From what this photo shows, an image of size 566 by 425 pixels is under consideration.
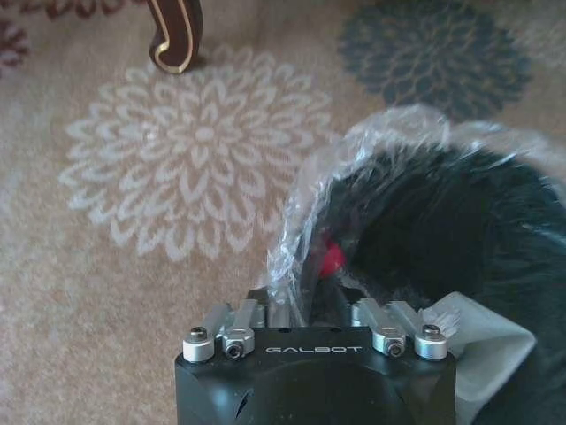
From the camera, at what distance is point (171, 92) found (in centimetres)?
62.6

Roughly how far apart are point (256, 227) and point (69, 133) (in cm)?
36.3

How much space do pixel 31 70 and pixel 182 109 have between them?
1.015 ft

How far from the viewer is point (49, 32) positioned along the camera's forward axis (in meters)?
0.70

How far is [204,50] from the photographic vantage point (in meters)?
0.68

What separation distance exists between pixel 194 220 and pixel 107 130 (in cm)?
23.7

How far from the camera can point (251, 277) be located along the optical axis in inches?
18.56

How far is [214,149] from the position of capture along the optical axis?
0.57 m

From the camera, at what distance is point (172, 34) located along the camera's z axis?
58.1cm

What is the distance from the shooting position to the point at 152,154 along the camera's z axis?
1.844ft

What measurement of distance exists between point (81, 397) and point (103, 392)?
2.5cm

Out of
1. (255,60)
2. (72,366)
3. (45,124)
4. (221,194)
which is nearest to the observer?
(72,366)

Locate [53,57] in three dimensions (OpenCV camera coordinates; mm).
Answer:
(-444, -309, 664)

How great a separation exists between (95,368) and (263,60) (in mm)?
577

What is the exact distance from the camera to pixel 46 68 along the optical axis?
0.65 m

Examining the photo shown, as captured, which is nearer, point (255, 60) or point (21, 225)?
point (21, 225)

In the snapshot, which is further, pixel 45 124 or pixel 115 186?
pixel 45 124

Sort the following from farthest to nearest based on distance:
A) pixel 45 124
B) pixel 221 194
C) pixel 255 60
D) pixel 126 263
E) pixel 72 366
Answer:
pixel 255 60 > pixel 45 124 > pixel 221 194 > pixel 126 263 > pixel 72 366

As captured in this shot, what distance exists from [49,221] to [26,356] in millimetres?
185

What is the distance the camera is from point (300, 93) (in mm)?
631

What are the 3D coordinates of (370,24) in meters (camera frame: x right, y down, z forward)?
(0.180, -0.407, 0.728)

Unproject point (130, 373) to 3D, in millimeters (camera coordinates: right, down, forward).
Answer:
(-184, 185, 414)

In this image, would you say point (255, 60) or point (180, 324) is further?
point (255, 60)
